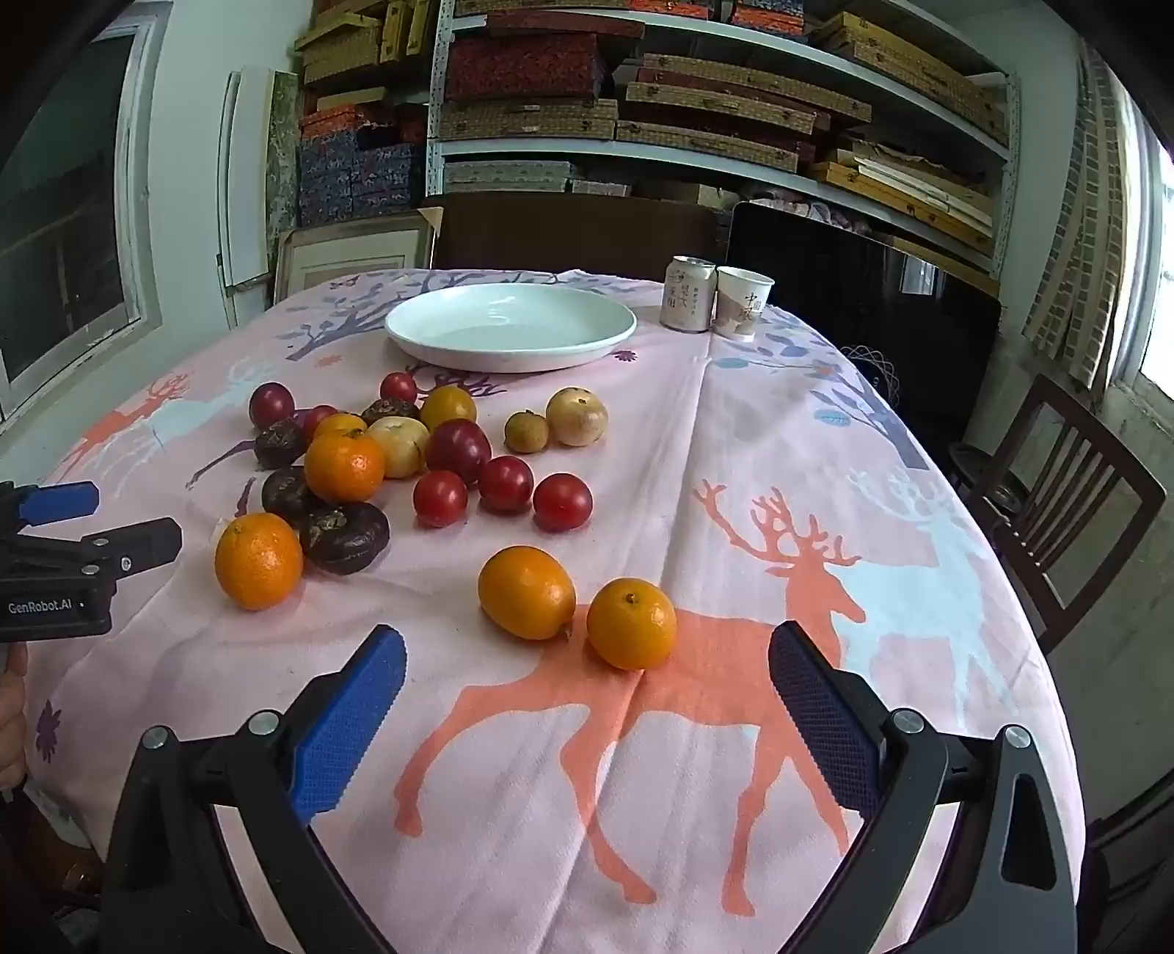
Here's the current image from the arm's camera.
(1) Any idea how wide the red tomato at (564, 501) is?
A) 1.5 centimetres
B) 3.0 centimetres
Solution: B
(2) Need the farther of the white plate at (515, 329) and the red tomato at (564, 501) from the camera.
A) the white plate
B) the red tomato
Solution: A
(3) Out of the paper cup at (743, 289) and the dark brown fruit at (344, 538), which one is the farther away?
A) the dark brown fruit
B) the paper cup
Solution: B
